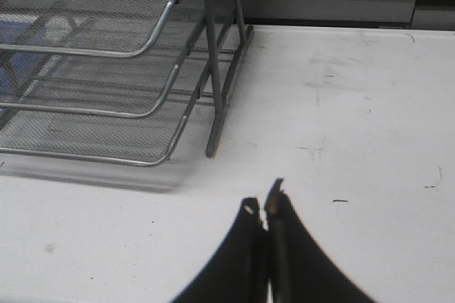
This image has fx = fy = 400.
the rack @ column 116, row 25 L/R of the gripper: left
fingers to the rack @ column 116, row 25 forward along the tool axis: 0.291 m
